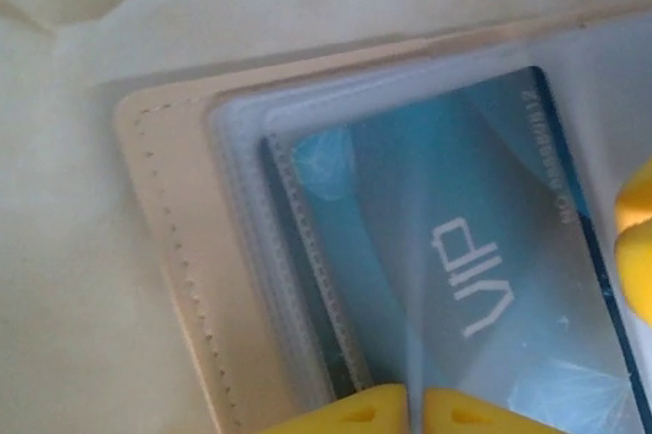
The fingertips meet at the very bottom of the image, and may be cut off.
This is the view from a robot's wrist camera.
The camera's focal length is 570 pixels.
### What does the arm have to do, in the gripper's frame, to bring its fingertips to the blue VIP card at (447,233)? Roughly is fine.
right: 1 cm; up: 2 cm; forward: 3 cm

